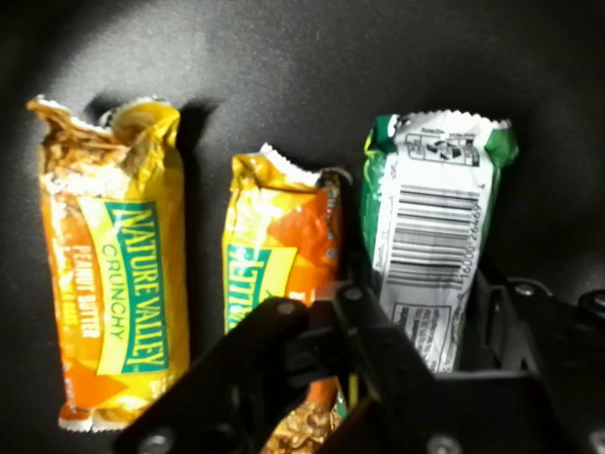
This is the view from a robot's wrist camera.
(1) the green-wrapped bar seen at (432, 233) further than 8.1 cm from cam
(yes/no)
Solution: Yes
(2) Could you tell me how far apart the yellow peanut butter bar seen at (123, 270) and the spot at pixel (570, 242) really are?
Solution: Roughly 16.2 cm.
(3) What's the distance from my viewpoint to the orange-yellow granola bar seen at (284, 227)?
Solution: Maybe 15.1 cm.
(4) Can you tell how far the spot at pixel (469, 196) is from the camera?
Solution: About 13.8 cm.
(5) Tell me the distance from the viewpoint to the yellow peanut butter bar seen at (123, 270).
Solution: Somewhere near 15.7 cm.
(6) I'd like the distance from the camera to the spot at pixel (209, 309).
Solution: 19.1 cm or so.
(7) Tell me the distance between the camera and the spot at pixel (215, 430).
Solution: Estimated at 8.3 cm.
